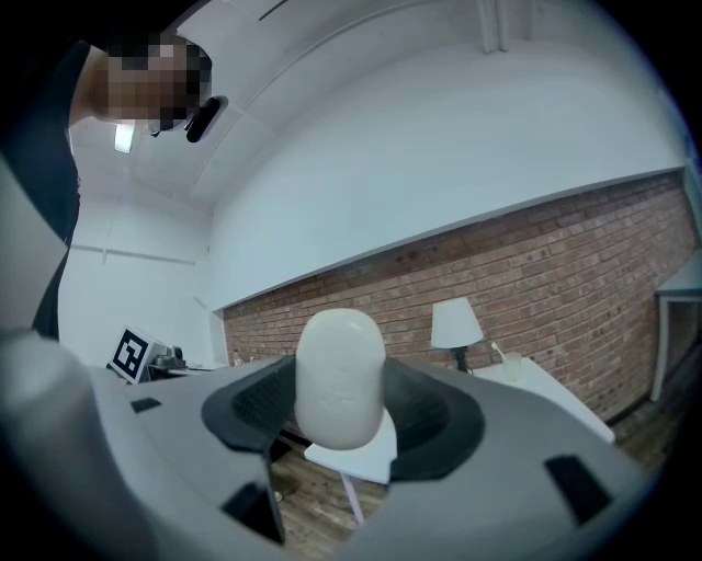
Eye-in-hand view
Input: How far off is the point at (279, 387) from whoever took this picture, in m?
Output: About 0.071 m
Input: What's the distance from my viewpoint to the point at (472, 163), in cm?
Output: About 57.4 cm
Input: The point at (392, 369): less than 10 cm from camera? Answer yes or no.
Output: Yes
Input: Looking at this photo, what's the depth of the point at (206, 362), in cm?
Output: About 153.8 cm
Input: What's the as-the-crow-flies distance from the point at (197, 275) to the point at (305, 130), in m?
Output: About 2.089 m
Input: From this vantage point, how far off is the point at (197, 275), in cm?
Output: About 174.7 cm
